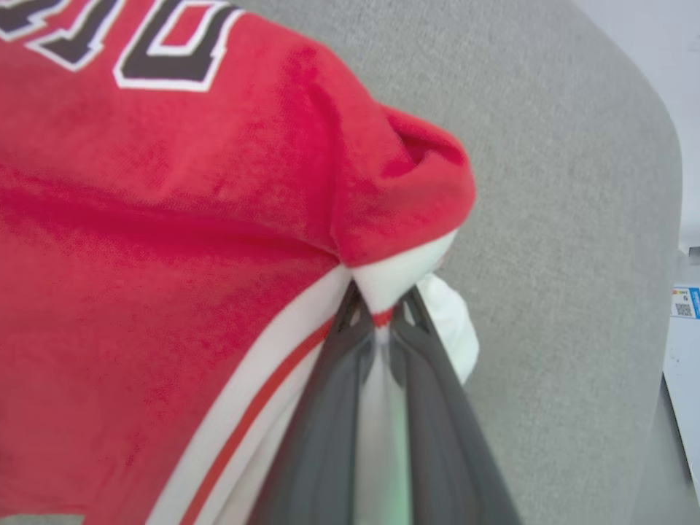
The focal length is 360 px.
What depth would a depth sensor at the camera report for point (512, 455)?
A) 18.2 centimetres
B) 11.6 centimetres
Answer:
A) 18.2 centimetres
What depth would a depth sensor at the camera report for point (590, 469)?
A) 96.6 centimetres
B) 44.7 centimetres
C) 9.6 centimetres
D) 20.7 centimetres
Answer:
D) 20.7 centimetres
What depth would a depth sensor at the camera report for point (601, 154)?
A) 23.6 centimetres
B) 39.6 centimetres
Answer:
A) 23.6 centimetres
